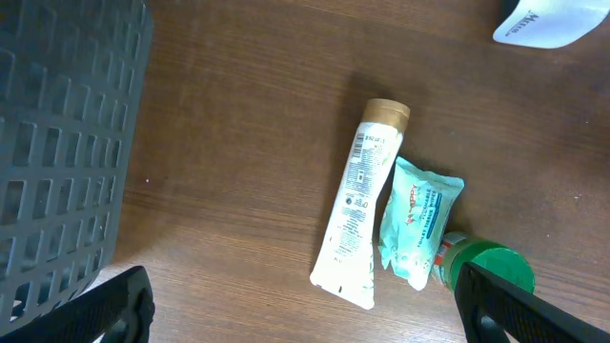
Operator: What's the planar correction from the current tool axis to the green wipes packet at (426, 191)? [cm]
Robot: right by 12.5cm and down by 8.7cm
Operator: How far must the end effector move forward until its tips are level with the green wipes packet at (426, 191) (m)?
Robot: around 0.209m
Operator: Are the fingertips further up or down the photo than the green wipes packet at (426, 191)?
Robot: down
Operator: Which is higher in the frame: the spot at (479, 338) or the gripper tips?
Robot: the gripper tips
